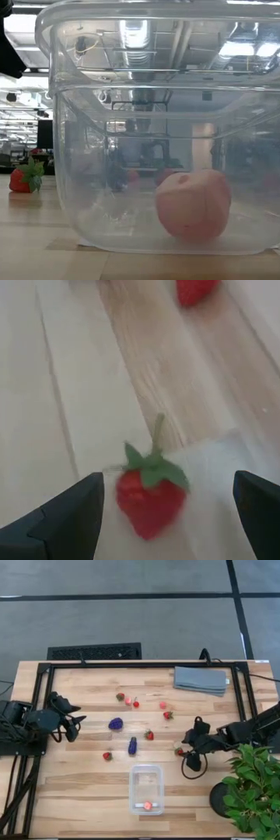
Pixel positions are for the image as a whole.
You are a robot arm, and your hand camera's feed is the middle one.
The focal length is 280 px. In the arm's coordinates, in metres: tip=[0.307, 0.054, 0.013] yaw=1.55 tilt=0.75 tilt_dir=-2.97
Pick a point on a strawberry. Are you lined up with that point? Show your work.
Strawberry: at (151, 495)
Where the gripper would land if lowered vertically: (170, 480)
Error right in the image: about -0.007 m
Error up in the image: about -0.005 m
Image right, in the arm's axes = (cos(yaw), sin(yaw)) = (cos(1.55), sin(1.55)) = (0.021, 1.000)
Image up, in the arm's axes = (-sin(yaw), cos(yaw)) = (-1.000, 0.021)
Move = error right * image right + error up * image up = -0.007 * (0.021, 1.000) + (-0.005) * (-1.000, 0.021) = (0.005, -0.007) m
New position = tip + move = (0.307, 0.054) + (0.005, -0.007) = (0.312, 0.047) m
Length of the move = sqrt(0.005^2 + (-0.007)^2) = 0.009 m
Lined up (within 0.02 m)? 0.009 < 0.02, so yes
